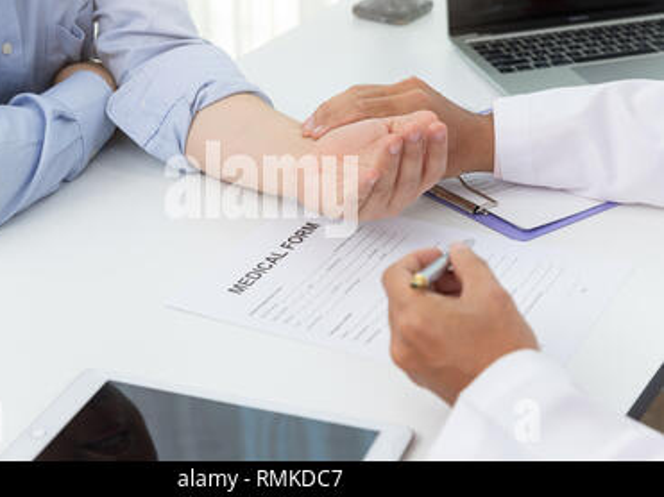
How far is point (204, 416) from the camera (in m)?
0.67
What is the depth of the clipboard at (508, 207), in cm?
95.0
